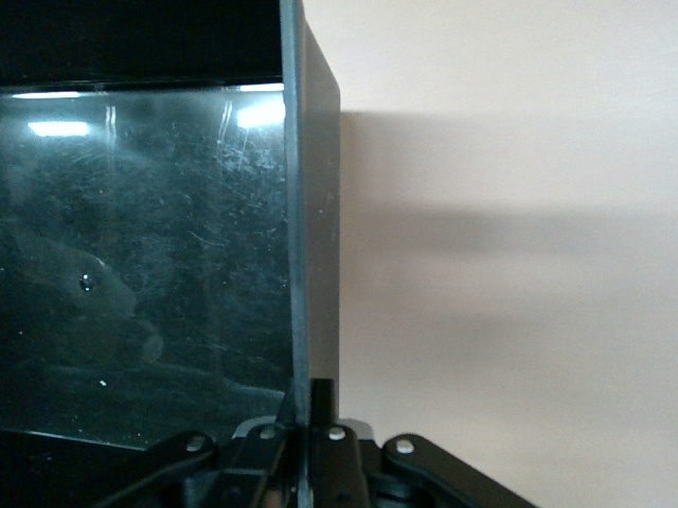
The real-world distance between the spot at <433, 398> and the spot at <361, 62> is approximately 0.248 m.
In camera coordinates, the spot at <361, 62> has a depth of 0.264 m.
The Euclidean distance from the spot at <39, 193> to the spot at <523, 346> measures 0.335 m.
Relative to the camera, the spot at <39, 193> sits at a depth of 0.241 m.
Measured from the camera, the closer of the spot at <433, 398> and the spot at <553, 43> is the spot at <553, 43>.
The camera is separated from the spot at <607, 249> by 0.278 m.
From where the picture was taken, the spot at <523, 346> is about 0.300 m away.
